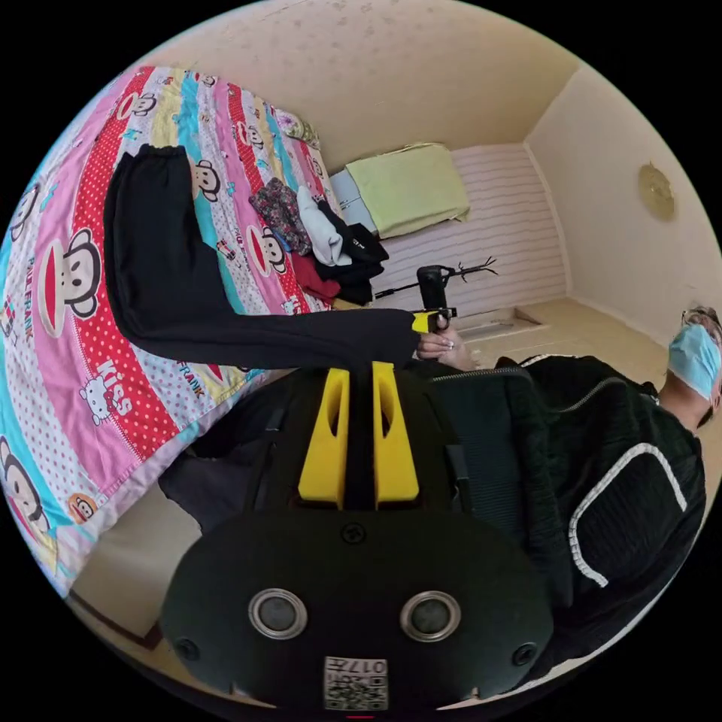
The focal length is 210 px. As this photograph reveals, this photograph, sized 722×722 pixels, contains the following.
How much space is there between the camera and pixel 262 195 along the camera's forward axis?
20.99 inches

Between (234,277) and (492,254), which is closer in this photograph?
(234,277)

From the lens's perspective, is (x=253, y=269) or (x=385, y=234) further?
(x=385, y=234)

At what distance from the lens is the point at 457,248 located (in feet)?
6.69

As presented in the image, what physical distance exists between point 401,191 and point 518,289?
173.9 centimetres

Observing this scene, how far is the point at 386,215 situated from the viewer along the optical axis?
176.7 cm

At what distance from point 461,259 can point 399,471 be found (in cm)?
264.7

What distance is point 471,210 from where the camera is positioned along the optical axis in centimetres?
175.4

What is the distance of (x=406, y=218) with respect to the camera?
1775 millimetres

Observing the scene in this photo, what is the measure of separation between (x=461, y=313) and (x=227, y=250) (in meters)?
2.52

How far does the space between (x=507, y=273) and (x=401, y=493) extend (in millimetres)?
2813

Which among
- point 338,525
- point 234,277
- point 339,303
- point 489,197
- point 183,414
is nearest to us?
point 338,525

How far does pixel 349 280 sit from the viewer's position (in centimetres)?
84.4

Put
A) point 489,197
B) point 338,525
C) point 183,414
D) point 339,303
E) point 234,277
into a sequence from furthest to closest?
point 489,197
point 339,303
point 234,277
point 183,414
point 338,525

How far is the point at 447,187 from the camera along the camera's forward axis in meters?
1.56

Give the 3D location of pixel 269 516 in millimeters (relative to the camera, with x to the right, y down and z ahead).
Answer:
(-27, 42, 48)

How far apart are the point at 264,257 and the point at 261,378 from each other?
0.40 metres

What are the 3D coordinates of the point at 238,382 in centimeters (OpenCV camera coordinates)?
(-29.6, 3.1, 45.1)

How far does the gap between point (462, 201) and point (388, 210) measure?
0.78 meters

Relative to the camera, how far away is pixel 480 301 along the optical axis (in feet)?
7.45

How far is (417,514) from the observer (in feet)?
0.16

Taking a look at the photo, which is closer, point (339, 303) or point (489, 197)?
point (339, 303)

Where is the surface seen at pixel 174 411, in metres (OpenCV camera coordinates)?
(-0.357, 0.080, 0.300)
